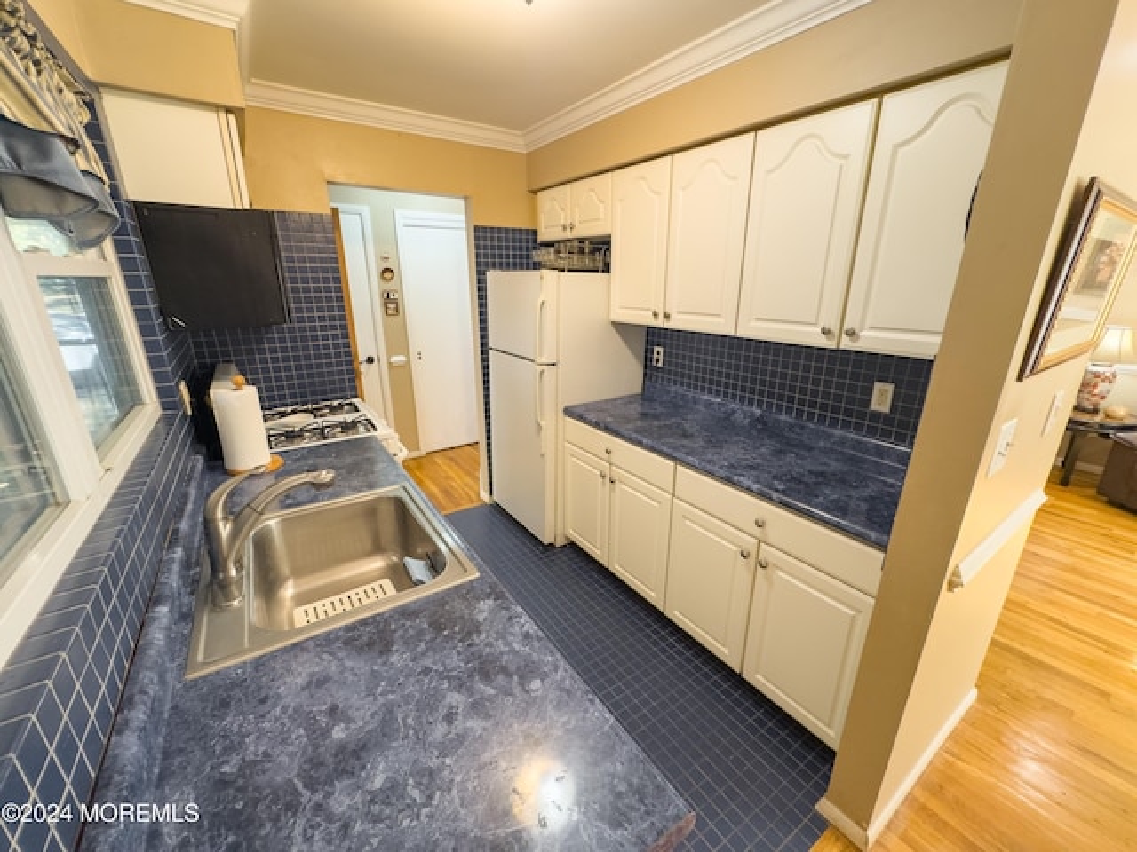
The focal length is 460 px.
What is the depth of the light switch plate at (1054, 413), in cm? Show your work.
Edge pixels: (1061, 390), (1043, 437)
Real span ≈ 13.9 cm
Span in the image = √((1061 − 1043)² + (437 − 390)²) = 50 px
Distance from the camera = focal length × real span ÷ span in the image = 460 × 13.9 ÷ 50 = 127.9 cm
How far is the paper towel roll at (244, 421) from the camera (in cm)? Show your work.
Edge pixels: (228, 380), (248, 471)
Real span ≈ 32.3 cm
Span in the image = √((248 − 228)² + (471 − 380)²) = 93 px
Distance from the camera = focal length × real span ÷ span in the image = 460 × 32.3 ÷ 93 = 159.8 cm
